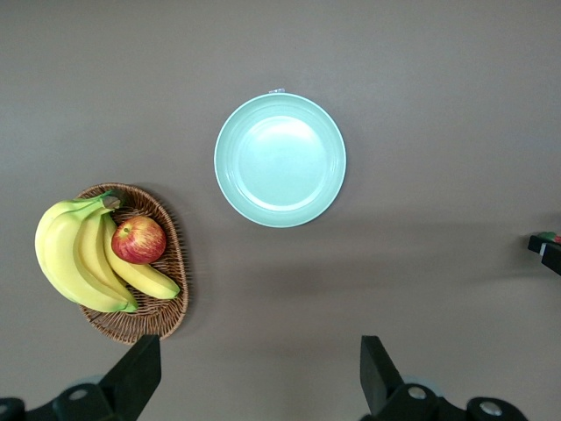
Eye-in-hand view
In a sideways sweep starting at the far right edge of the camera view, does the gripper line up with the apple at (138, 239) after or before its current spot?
after
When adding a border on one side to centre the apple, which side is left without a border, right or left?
right
